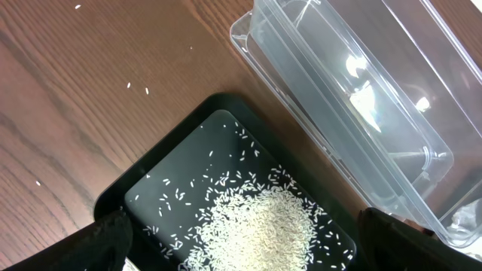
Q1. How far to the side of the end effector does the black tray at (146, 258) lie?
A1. From here, 10.4 centimetres left.

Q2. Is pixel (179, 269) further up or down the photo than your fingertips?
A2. Pixel (179, 269) is further down in the photo.

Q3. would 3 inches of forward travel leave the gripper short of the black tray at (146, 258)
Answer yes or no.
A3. Yes.

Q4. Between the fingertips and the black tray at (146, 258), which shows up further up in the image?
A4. The fingertips are further up in the image.

